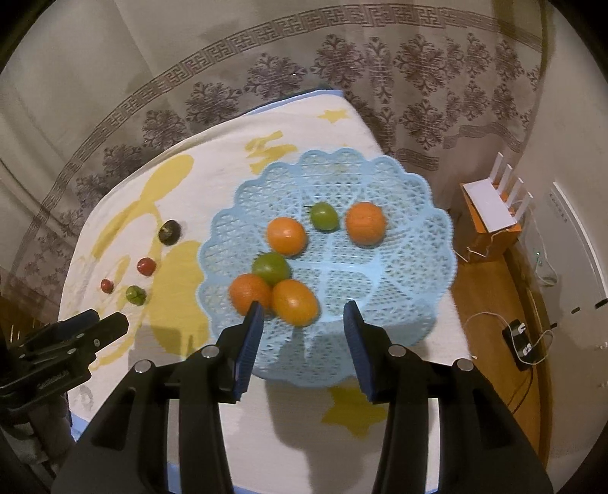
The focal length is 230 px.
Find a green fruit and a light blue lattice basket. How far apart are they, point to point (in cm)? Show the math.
Green fruit: at (323, 217), depth ≈ 22.4 cm
Light blue lattice basket: at (398, 280), depth ≈ 18.6 cm
Difference across the image ≈ 8.4 cm
Depth difference = 22.4 - 18.6 = 3.8 cm
Straight-line distance = √(difference across the image² + depth difference²) = √(8.4² + 3.8²) = 9.2 cm
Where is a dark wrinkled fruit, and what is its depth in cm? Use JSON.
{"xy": [170, 232], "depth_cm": 29.9}
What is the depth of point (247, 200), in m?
0.235
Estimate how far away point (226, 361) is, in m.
0.076
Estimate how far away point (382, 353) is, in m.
0.077
